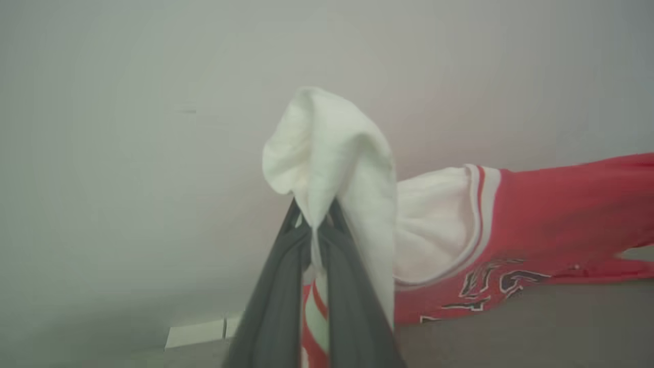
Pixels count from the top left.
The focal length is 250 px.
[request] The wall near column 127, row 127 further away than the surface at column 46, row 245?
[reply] No.
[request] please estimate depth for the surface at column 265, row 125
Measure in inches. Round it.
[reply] 10
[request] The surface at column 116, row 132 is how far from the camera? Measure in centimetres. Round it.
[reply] 25
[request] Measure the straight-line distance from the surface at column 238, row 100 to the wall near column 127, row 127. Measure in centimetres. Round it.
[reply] 12
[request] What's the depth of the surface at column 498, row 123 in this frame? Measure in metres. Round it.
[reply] 0.30
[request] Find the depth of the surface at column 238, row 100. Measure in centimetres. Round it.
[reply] 25
